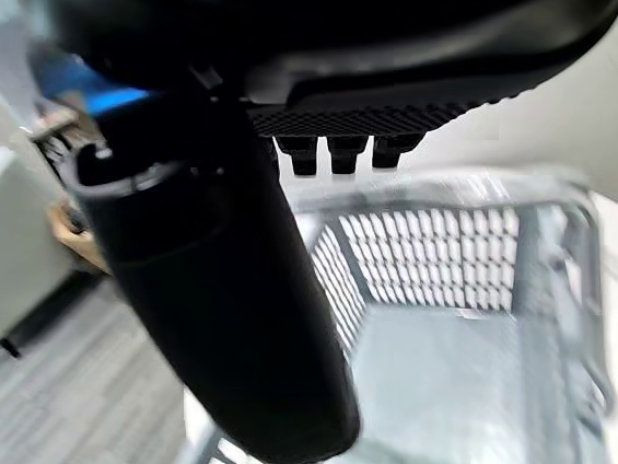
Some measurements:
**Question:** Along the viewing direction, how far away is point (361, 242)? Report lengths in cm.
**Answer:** Approximately 42.9 cm

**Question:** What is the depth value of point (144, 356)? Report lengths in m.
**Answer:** Approximately 1.325 m

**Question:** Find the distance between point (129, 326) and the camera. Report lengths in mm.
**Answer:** Approximately 1556 mm

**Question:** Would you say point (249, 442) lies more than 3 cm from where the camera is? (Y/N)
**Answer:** Y

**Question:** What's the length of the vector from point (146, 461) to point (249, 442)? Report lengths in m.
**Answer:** Approximately 1.164 m

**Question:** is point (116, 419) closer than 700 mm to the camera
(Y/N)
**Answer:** N

